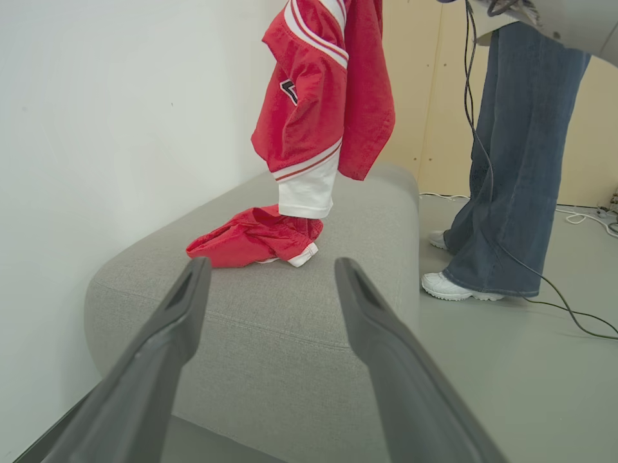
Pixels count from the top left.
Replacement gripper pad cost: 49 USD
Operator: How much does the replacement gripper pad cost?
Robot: The replacement gripper pad costs 49 USD.
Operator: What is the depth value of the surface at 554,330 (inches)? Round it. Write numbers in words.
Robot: thirty-five inches
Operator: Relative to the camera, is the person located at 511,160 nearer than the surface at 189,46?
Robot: no
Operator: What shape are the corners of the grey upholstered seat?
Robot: Rounded
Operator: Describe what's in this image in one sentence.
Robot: A wrist or gripper camera view shows red and white fabric hanging above and lying on a grey upholstered seat, with a person in jeans standing on the right.
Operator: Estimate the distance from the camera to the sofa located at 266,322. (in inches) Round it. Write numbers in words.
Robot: sixteen inches
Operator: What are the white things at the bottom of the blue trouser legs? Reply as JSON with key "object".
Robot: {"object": "shoes"}
